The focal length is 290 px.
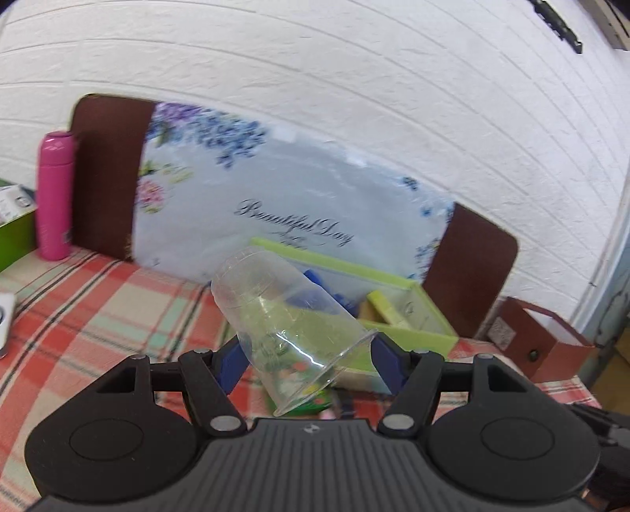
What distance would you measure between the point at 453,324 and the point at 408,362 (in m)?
0.506

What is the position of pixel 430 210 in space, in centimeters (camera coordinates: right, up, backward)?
(19.1, 9.0, -43.3)

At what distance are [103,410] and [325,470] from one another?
2.23 inches

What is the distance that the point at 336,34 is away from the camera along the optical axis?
32.6cm

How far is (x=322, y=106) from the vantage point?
1.224 ft

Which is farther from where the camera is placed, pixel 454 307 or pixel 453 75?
pixel 454 307

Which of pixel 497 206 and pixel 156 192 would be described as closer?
pixel 156 192

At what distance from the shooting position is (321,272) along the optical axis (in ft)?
1.476

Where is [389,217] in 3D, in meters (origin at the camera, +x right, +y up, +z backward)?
(0.119, 0.075, -0.430)

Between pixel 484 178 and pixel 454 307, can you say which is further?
pixel 454 307

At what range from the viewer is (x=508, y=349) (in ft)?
1.667

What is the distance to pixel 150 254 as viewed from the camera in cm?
41.0

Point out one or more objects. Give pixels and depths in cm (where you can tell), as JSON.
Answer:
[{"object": "plaid cloth", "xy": [99, 307], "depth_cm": 29.2}, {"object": "clear plastic cup", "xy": [283, 315]}, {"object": "pink bottle", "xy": [56, 197]}]

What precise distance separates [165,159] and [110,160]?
0.328 ft

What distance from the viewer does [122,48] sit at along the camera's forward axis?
0.283 meters

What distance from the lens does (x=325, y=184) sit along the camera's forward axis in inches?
15.71

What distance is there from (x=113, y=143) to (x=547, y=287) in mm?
974

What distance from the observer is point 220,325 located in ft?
1.169
